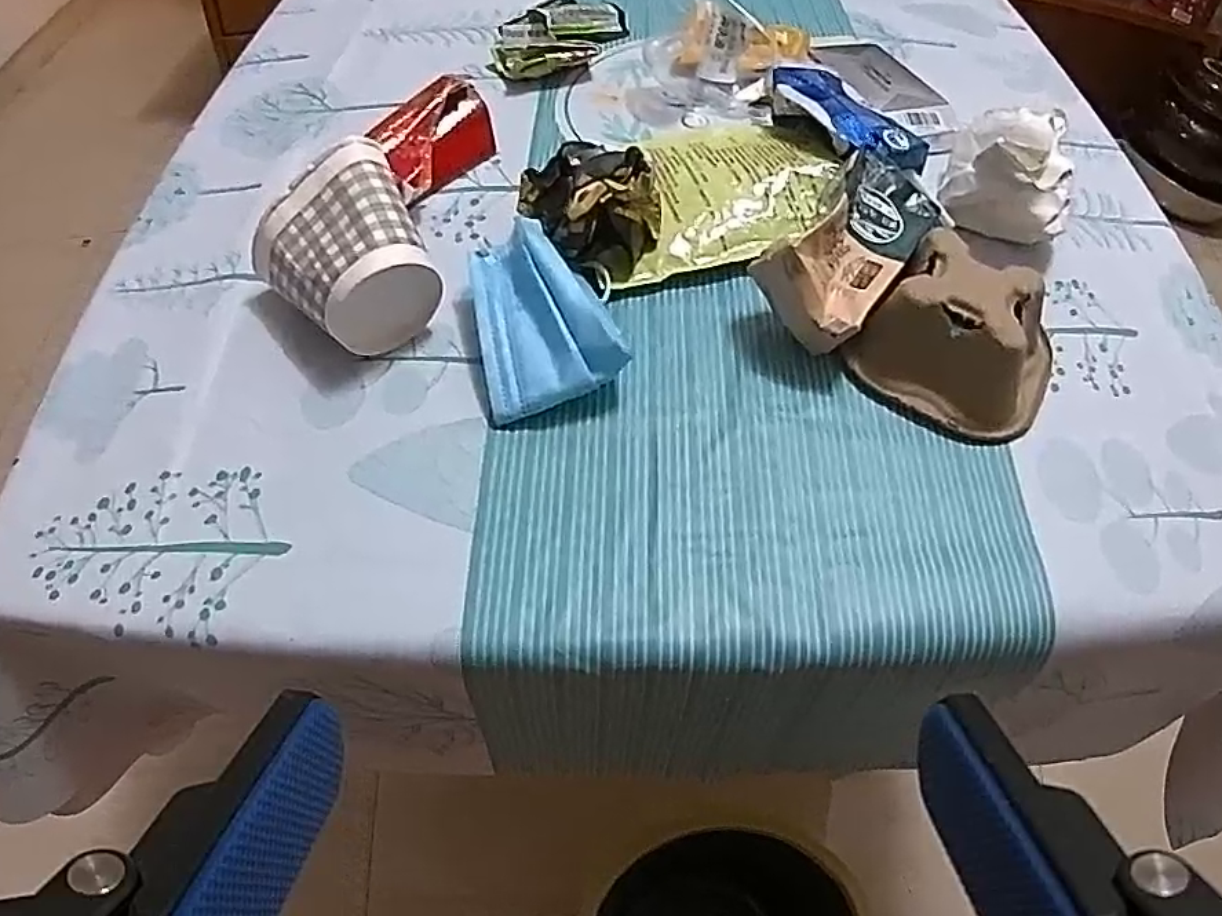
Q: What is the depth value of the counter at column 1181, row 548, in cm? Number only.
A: 34.9
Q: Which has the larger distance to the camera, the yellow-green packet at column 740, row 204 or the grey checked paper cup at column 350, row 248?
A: yellow-green packet
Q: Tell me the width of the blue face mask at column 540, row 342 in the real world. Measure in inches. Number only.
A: 2.3
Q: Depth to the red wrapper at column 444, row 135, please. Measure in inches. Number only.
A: 18.1
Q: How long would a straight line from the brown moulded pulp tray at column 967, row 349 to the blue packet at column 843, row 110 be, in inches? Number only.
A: 7.5
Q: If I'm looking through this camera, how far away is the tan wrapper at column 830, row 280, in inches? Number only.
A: 15.3
